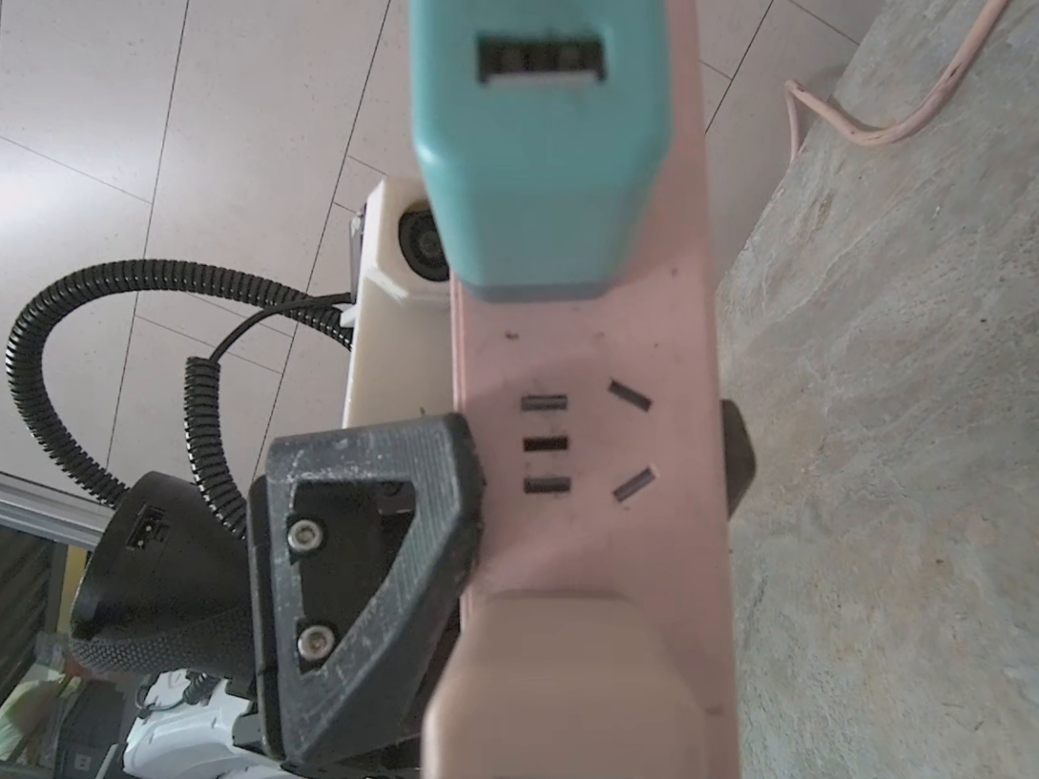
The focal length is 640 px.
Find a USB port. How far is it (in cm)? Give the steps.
Position in the image: (509, 58)
Endpoints: (478, 60), (604, 61)
Apparent span = √((604 − 478)² + (61 − 60)²) = 126 px
Actual span ≈ 1.3 cm
Distance = focal length × actual span ÷ apparent span = 640 × 1.3 ÷ 126 = 6.6 cm
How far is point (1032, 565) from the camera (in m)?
0.207
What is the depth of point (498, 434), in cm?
10.3
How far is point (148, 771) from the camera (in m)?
0.361
